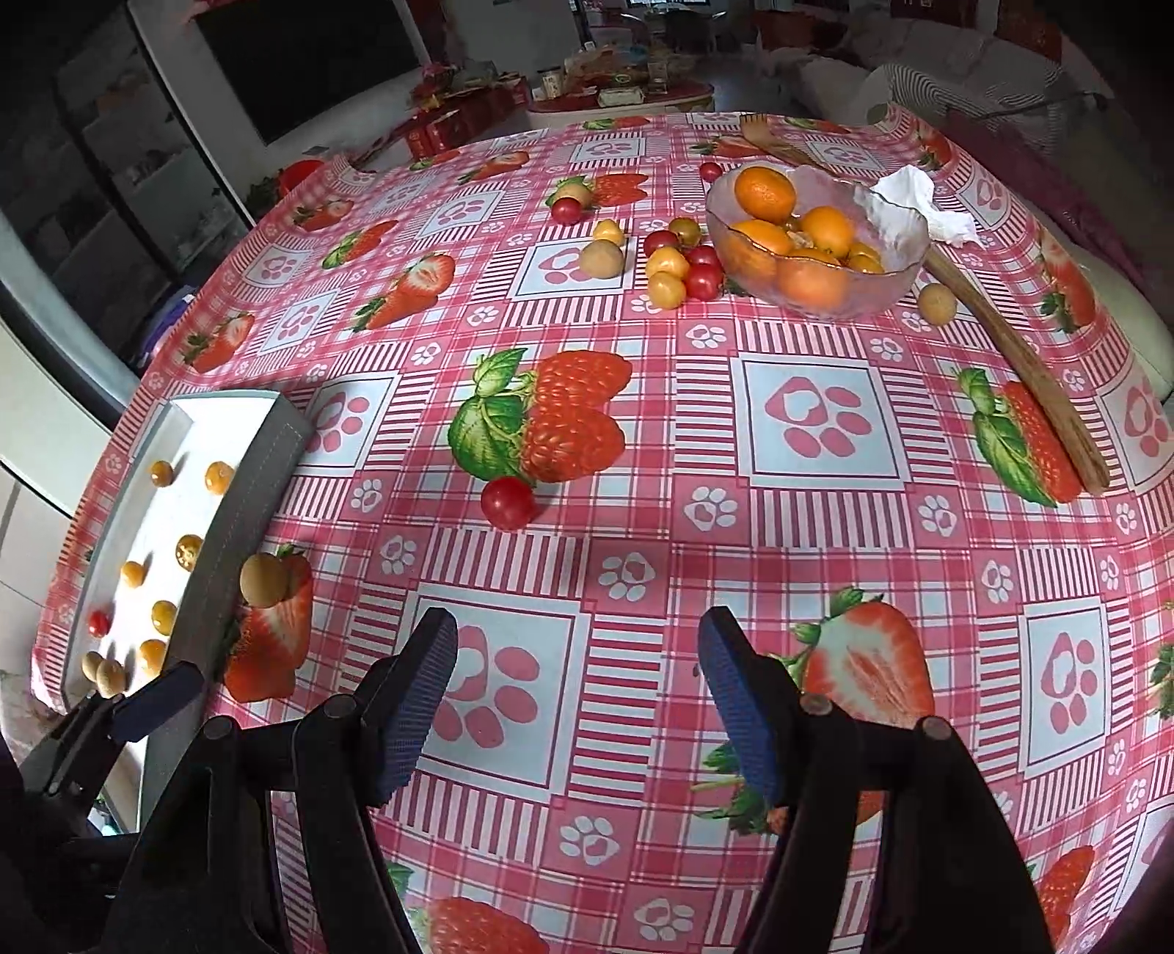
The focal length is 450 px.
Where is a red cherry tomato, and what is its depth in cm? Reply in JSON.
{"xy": [507, 498], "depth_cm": 16.5}
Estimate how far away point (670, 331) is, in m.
0.21
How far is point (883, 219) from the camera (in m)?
0.18
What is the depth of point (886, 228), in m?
0.18
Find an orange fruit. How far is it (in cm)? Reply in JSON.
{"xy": [764, 194], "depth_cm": 18.8}
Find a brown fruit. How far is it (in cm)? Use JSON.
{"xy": [263, 574], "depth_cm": 17.2}
